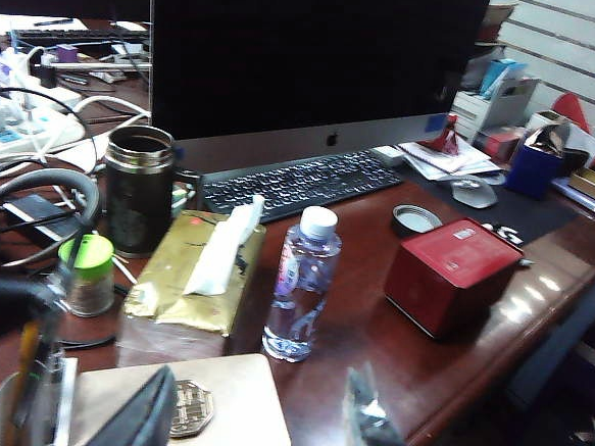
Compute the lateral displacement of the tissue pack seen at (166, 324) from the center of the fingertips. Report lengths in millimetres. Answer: left by 118 mm
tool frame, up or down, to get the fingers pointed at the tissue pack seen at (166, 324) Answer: down
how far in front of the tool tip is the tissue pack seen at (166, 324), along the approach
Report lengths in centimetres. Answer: 23.8 cm
